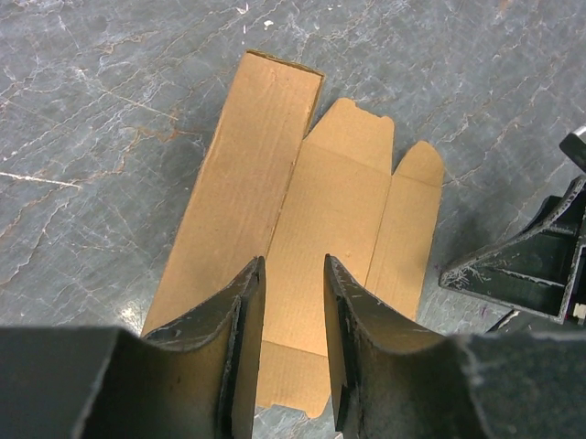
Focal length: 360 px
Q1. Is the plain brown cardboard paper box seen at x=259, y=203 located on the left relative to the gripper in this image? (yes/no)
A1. yes

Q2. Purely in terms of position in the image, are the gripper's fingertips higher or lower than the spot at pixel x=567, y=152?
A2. In the image, the gripper's fingertips appear lower than the spot at pixel x=567, y=152.

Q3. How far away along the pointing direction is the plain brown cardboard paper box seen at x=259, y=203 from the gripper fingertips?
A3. 5.5 centimetres more.

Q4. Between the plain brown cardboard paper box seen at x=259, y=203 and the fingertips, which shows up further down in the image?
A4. In the image, the fingertips appear further down.

